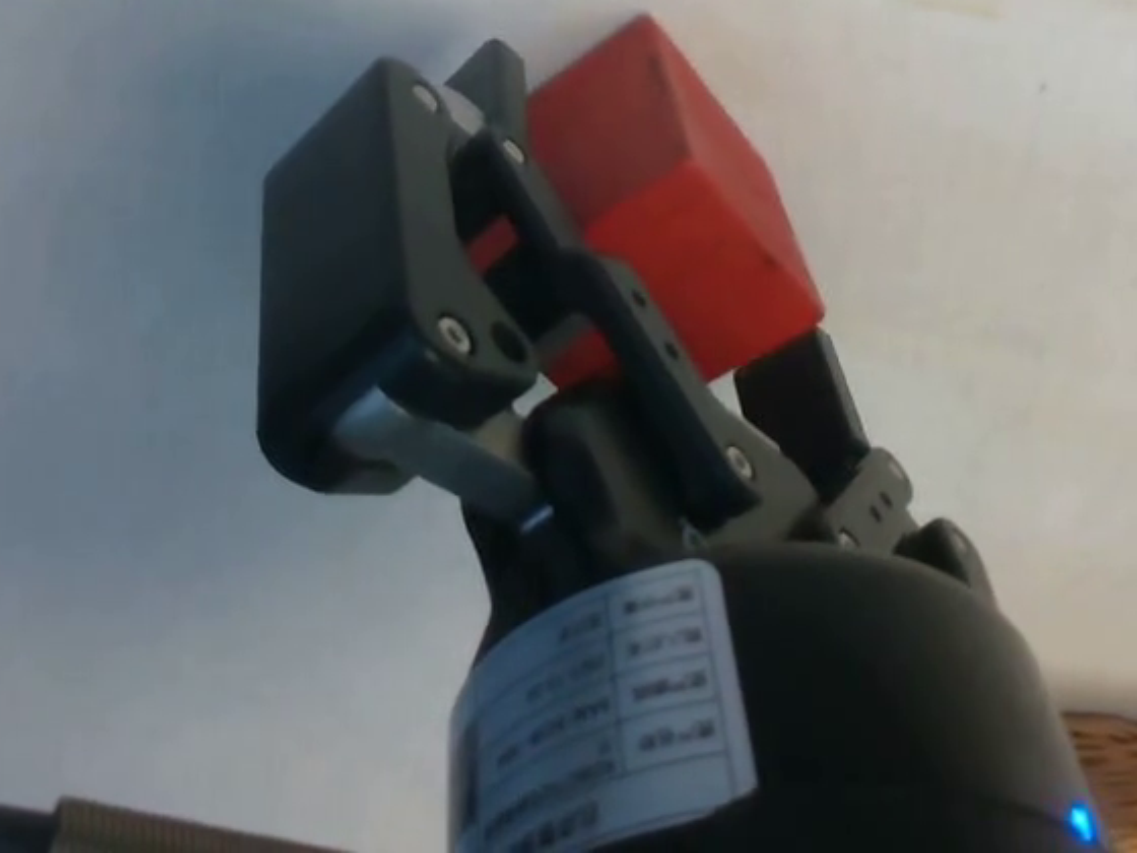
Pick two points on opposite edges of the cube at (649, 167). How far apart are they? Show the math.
Physical size ≈ 6.8 cm
Edges: (573, 65), (783, 345)
Size in the image = sqrt((783 - 573)^2 + (345 - 65)^2) = 350 px
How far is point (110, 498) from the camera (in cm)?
32.9
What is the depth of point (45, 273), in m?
0.280
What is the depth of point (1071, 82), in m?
0.253
